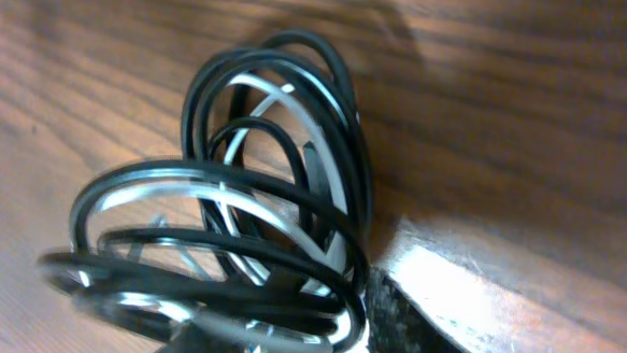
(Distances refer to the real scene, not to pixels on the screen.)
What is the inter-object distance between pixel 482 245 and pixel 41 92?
227 millimetres

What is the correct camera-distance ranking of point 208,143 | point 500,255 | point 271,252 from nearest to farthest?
point 271,252
point 500,255
point 208,143

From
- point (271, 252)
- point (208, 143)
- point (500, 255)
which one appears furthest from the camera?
point (208, 143)

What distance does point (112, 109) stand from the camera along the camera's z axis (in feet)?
0.54

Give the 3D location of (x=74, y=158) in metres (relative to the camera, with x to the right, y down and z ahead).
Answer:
(-0.132, -0.010, 0.185)

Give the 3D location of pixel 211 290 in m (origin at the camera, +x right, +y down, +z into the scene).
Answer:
(-0.022, 0.024, 0.074)

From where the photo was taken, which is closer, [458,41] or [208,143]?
[458,41]

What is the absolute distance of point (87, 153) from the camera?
0.18 metres

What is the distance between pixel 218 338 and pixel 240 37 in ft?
0.34

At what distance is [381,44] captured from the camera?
0.354 feet

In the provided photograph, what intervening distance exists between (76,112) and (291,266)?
0.523ft

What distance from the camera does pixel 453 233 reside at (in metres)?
0.11

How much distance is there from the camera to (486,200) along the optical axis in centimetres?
10.4

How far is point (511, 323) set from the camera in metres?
0.11

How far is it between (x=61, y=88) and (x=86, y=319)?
0.14 meters

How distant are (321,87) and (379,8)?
0.104ft

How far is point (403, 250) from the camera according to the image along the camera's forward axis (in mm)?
118

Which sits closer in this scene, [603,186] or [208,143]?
[603,186]

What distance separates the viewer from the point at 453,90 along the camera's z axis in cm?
10.2

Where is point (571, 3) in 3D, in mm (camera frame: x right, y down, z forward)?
(63, -42, 88)

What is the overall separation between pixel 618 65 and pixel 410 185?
58mm

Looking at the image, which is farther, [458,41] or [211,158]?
[211,158]

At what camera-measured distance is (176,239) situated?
3.50 inches
